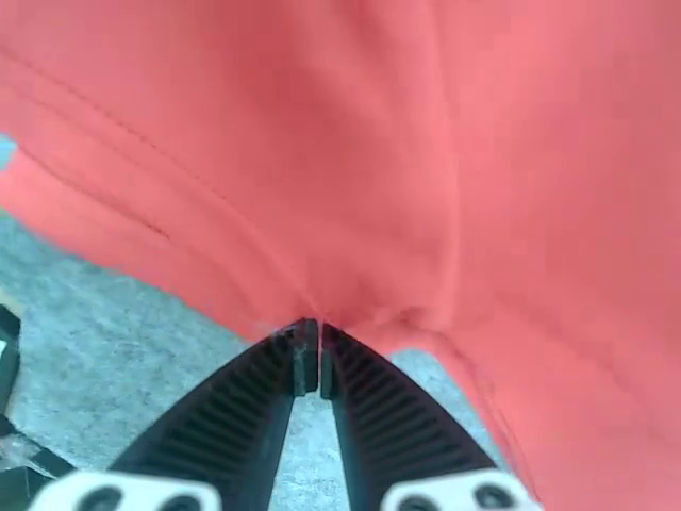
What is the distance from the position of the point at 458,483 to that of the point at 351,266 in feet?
0.242

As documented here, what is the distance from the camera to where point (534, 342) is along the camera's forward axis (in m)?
0.155

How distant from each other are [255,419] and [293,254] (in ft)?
0.176

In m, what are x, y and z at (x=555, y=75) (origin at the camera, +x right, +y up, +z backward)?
(0.047, 0.041, -0.110)

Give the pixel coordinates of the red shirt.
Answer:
(426, 149)

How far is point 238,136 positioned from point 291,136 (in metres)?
0.013

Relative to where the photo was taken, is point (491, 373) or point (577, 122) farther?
point (491, 373)

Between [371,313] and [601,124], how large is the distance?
80mm

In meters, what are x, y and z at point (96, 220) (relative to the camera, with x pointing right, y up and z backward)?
(-0.069, 0.009, -0.130)

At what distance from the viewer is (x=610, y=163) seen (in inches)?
4.80

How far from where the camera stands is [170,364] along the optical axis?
16.6cm

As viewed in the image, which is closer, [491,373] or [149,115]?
[149,115]

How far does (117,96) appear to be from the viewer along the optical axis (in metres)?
0.112

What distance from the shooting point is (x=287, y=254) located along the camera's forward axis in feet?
0.449

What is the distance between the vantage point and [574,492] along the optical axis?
18.4 centimetres

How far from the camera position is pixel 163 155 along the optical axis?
12.2 centimetres

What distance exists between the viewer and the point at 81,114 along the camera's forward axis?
115mm
